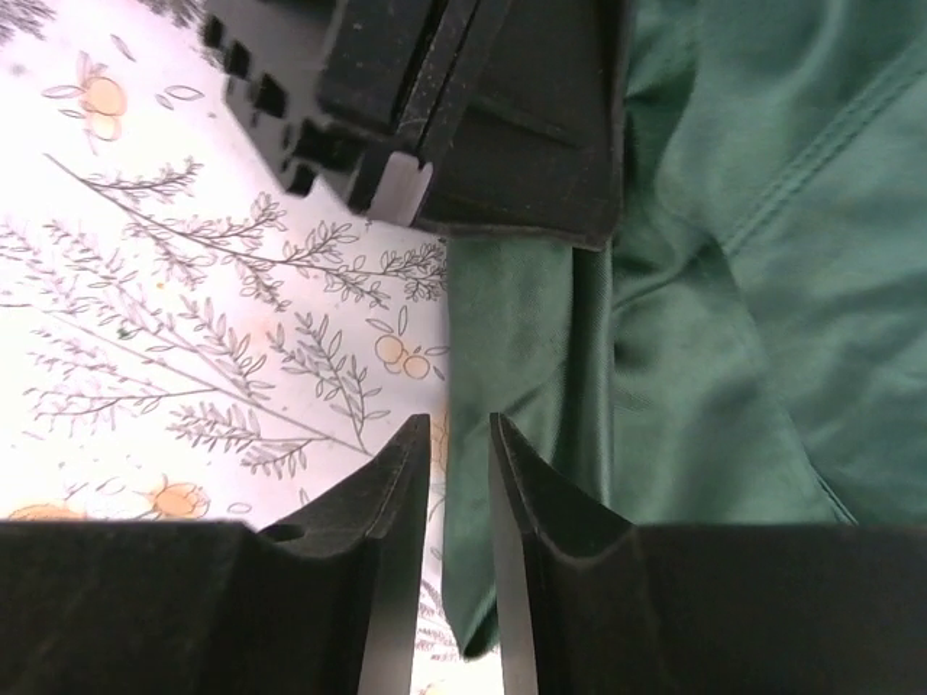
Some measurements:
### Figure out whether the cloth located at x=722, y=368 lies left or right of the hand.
right

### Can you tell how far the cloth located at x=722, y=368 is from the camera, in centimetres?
17.7 cm

